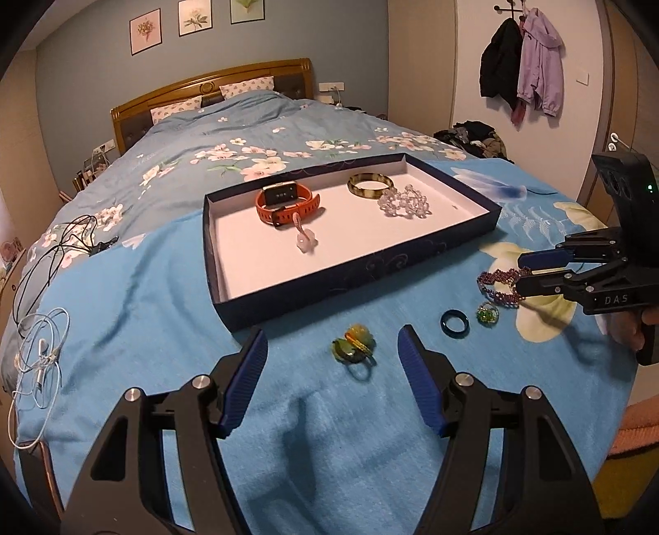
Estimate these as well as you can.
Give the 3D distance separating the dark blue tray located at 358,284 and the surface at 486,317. approx 4 in
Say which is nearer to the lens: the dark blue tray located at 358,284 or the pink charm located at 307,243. The dark blue tray, it seems.
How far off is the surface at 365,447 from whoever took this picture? The camera is 4 in from the surface at 365,447.
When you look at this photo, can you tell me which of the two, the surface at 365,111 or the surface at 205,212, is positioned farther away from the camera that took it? The farther one is the surface at 365,111.
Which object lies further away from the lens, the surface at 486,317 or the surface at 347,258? I think the surface at 347,258.
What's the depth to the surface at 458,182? About 11 in.
